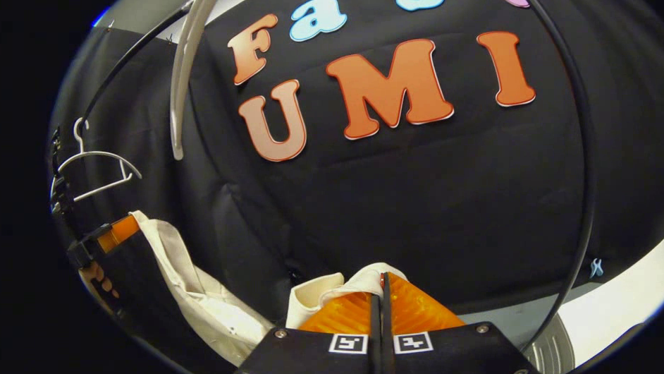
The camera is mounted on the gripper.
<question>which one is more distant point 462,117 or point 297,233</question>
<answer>point 297,233</answer>
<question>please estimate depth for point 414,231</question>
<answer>approximately 84.8cm</answer>
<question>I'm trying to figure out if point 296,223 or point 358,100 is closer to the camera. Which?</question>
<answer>point 358,100</answer>
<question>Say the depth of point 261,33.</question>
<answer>approximately 78.1cm</answer>
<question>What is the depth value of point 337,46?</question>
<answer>approximately 66.3cm</answer>
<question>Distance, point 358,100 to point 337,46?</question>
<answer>approximately 25.7cm</answer>
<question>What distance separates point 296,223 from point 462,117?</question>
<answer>approximately 89.0cm</answer>
